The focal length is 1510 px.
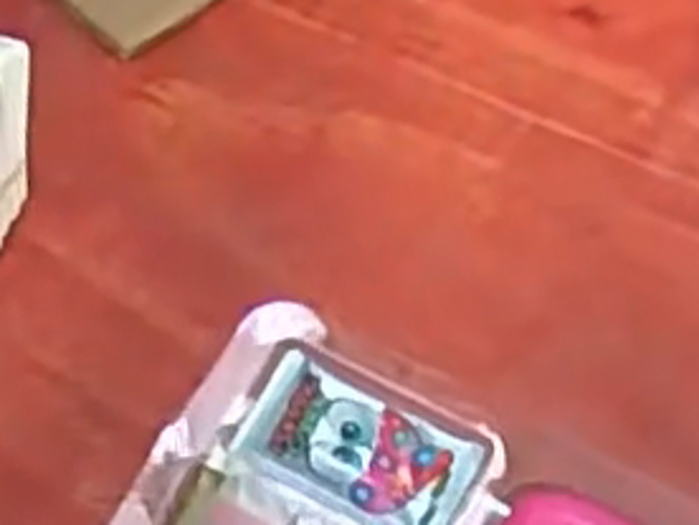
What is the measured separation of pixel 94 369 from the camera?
41.1 cm

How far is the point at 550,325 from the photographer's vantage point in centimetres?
42.0

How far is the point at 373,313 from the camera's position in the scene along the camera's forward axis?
0.422 metres

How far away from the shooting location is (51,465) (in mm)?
395

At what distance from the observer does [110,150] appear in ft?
1.476

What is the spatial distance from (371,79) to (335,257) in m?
0.068

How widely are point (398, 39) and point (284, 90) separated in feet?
0.138

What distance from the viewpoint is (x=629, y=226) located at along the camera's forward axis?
43.9 centimetres

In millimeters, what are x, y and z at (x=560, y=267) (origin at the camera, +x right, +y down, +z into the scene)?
(60, 2, 431)

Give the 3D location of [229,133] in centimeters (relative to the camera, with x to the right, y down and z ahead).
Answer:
(-3.7, -3.9, 45.6)

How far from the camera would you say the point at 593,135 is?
0.458 m

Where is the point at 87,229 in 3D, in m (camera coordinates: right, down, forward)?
(-0.076, -0.009, 0.433)

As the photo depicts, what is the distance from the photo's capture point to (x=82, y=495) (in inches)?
15.38

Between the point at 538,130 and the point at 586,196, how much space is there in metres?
0.028

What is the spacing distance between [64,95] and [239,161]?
60 mm

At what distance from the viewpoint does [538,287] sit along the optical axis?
1.404ft
